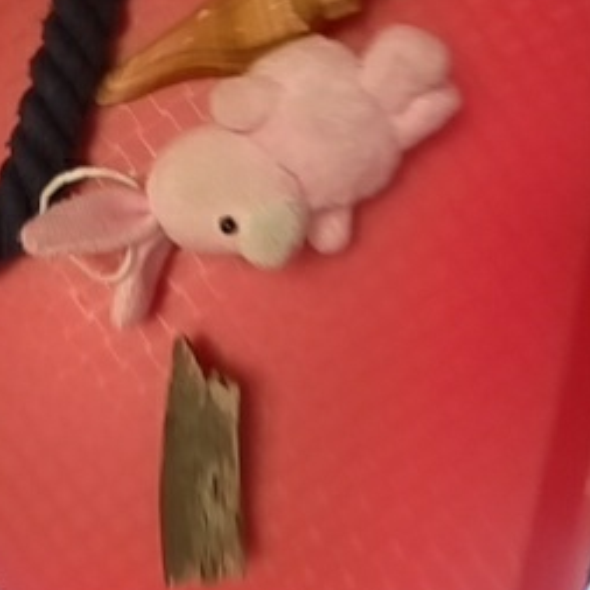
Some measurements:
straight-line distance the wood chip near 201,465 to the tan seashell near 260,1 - 5 inches.
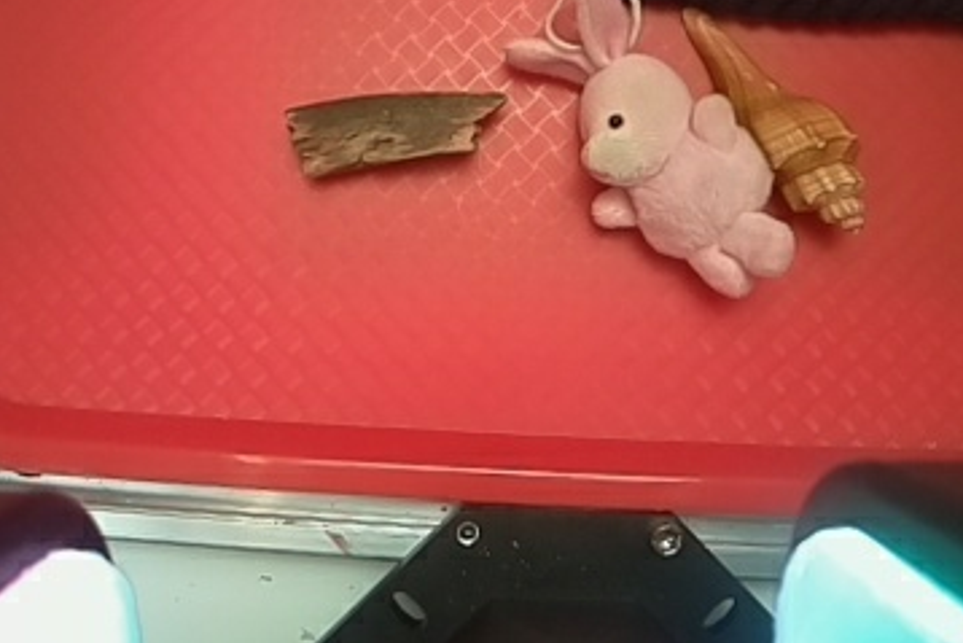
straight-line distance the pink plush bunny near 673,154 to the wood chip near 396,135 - 3 inches.
